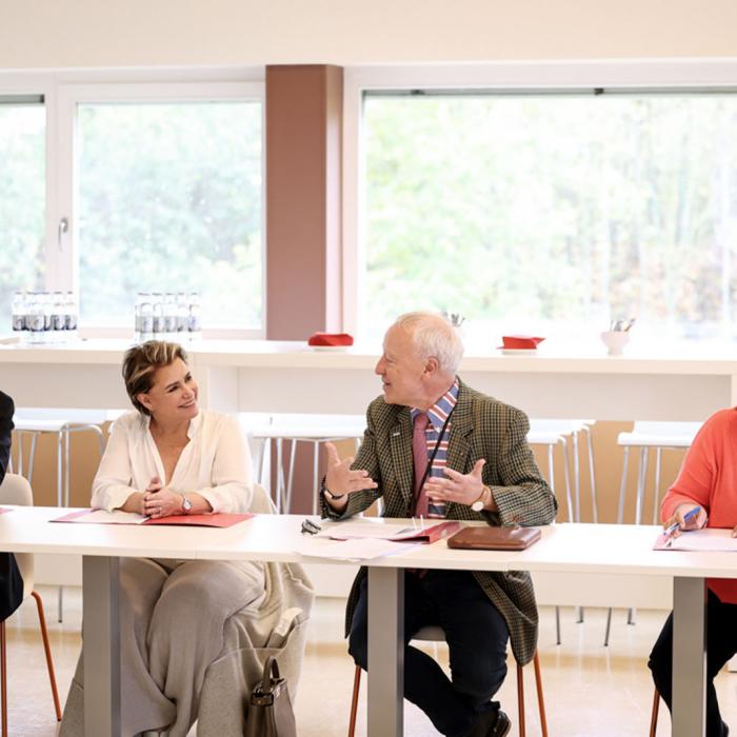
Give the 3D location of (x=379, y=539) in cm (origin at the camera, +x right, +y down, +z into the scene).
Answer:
(3, 39, 550)

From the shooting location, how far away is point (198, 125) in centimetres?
1156

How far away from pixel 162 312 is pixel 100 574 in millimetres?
3663

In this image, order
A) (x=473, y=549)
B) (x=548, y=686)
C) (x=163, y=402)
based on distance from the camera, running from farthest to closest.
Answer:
(x=548, y=686)
(x=163, y=402)
(x=473, y=549)

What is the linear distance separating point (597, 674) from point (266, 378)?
1795 mm

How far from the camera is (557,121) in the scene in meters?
11.3

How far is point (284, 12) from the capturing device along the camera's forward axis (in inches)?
425

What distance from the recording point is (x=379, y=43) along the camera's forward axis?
424 inches

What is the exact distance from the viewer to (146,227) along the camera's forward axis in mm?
11802

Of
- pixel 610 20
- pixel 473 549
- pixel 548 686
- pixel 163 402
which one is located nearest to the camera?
pixel 473 549

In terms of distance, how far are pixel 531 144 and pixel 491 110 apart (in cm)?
25

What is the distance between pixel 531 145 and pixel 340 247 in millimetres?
1013

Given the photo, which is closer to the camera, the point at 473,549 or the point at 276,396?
the point at 473,549

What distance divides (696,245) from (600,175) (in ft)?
1.81

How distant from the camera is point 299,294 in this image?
11009mm

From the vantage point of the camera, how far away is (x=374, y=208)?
38.0 feet

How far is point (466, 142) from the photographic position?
37.5 ft

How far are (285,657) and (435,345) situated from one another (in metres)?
0.92

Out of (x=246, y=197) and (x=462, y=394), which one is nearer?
(x=462, y=394)

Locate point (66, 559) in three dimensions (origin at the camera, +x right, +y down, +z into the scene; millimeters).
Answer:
(-1159, 734, 9337)

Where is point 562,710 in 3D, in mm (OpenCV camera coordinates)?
(592, 1042, 7412)

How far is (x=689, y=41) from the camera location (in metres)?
10.4
